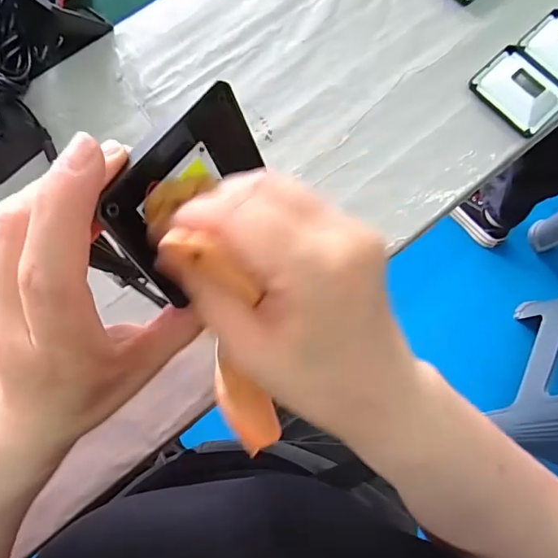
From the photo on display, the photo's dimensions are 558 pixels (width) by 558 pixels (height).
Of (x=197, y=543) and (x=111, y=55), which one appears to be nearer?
(x=197, y=543)

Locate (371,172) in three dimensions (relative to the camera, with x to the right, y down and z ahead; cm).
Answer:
(8.3, -9.4, 43.0)

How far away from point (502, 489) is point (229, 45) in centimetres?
43.4

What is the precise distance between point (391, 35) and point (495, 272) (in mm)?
961

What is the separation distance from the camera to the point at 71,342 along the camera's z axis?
143 mm

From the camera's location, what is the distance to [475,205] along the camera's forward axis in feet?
3.90

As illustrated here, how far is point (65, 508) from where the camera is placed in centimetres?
32.0

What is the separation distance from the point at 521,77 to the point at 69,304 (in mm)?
472

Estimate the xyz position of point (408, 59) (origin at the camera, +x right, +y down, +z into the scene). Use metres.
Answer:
(0.125, -0.210, 0.473)

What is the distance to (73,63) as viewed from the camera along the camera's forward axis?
1.471ft

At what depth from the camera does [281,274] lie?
0.494 feet

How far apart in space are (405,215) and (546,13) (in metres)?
0.27

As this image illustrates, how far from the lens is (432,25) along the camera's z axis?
0.49 meters

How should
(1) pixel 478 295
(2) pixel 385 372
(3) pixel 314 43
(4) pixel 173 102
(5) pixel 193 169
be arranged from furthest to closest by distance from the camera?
(1) pixel 478 295, (3) pixel 314 43, (4) pixel 173 102, (5) pixel 193 169, (2) pixel 385 372

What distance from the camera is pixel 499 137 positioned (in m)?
0.46

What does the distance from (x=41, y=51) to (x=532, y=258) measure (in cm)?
121.8

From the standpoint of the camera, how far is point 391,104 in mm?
457

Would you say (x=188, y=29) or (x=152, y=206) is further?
(x=188, y=29)

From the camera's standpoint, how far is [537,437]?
1.04m

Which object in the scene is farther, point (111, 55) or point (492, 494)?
point (111, 55)

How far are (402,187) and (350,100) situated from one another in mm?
99

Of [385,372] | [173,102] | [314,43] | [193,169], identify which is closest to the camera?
[385,372]

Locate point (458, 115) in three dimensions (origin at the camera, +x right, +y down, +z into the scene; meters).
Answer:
(0.167, -0.151, 0.455)
